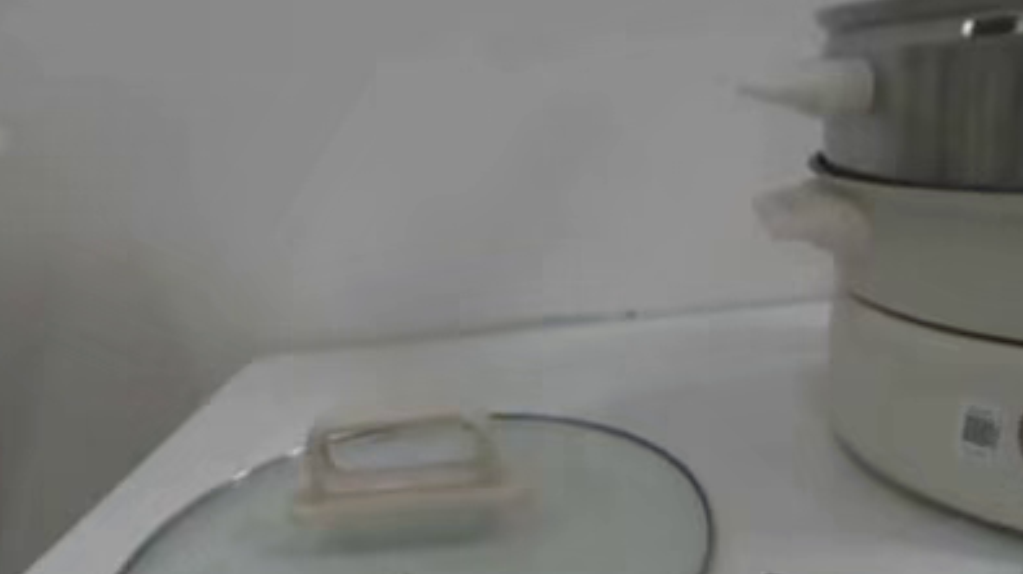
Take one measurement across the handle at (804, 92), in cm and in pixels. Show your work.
True size ≈ 5.2 cm
Edges: (755, 99), (876, 82)
Apparent size = √((876 - 755)² + (99 - 82)²) = 122 px
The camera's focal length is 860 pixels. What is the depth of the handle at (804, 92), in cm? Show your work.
Depth = focal length · true size / apparent size = 860 · 5.2 / 122 = 36.7 cm
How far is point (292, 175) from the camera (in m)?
0.704
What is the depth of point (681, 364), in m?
0.615
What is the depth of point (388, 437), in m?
0.443
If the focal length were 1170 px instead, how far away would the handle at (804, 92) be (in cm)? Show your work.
Depth = focal length · true size / apparent size = 1170 · 5.2 / 122 = 49.9 cm
